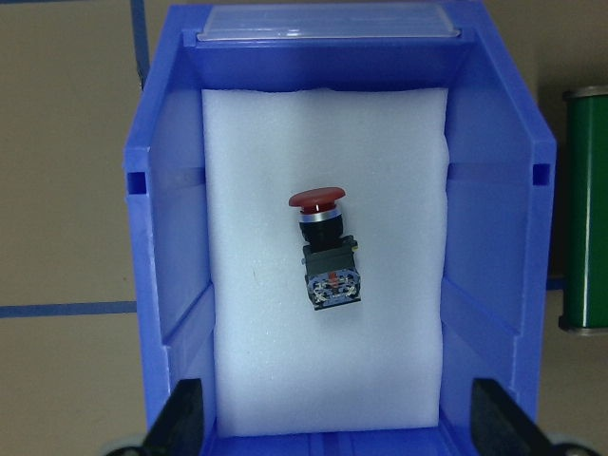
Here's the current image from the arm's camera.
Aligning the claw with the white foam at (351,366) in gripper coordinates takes 0.02 m right and 0.07 m down.
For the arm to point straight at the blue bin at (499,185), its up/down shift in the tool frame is 0.07 m up.
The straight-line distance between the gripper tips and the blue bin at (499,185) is 0.15 m.
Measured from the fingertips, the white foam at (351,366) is 0.18 m away.
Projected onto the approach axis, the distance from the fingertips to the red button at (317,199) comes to 0.13 m.
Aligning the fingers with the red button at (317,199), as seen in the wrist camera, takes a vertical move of 0.06 m up.
